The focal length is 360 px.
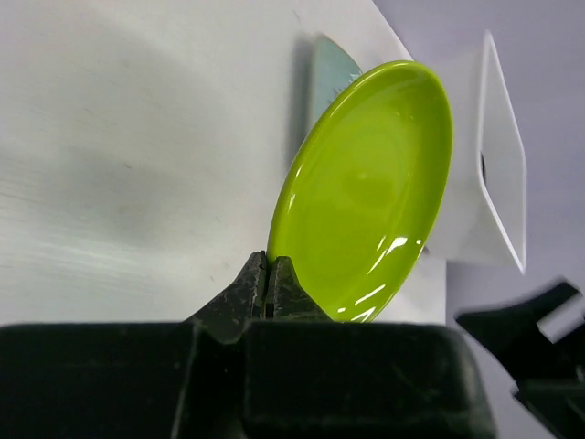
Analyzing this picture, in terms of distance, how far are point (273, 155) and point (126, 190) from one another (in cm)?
17.8

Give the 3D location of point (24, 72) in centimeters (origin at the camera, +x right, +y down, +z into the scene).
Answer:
(-16.9, -9.7, 23.0)

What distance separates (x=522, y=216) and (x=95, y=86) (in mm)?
736

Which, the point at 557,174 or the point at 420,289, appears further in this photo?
the point at 557,174

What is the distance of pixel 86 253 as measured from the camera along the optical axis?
0.828 feet

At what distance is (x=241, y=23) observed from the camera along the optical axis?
38.0cm

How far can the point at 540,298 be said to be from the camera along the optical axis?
0.33 meters

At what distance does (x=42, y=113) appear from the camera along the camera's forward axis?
236 millimetres

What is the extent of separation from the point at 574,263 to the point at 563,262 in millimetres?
18

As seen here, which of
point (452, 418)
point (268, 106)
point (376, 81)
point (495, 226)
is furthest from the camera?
point (495, 226)

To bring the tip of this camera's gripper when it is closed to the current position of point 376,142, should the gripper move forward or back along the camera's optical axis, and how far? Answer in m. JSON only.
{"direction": "forward", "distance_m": 0.041}

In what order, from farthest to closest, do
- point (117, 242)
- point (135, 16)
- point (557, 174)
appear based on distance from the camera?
point (557, 174) → point (135, 16) → point (117, 242)

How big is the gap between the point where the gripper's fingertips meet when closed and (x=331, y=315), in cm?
7.0

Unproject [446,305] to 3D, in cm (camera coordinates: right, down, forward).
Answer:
(39.2, 20.0, 86.9)

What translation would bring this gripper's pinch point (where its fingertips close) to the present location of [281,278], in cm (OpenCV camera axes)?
(0.4, 0.1, -3.7)

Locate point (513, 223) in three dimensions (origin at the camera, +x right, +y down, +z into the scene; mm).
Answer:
(440, 1, 688)

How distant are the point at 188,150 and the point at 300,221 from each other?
19.0 centimetres

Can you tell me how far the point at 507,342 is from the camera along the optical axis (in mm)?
325

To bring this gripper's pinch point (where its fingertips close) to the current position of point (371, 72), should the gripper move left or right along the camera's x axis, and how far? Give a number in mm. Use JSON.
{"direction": "right", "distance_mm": 42}

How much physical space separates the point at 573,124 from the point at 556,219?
0.21m

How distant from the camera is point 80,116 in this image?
0.25 metres

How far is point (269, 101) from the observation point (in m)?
0.41

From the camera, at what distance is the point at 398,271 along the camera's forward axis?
9.23 inches

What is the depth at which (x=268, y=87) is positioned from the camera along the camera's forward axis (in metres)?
0.41

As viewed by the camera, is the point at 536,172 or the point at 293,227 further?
the point at 536,172

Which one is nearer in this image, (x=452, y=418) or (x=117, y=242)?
(x=452, y=418)

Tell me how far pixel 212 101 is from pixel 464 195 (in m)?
0.36
